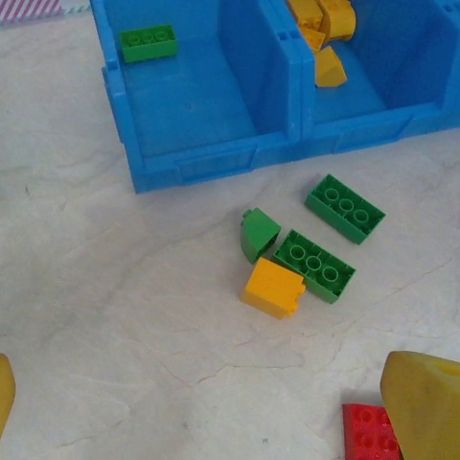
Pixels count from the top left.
Would the orange lego at 337,26 sit on the right once the photo is rotated through 180 degrees? No
If this photo were flipped top-to-bottom, on which side of centre would the orange lego at 337,26 be: right or left? Right
Considering only the yellow brick at 273,289 and the orange lego at 337,26, is the yellow brick at 273,289 in the background or the foreground? The foreground
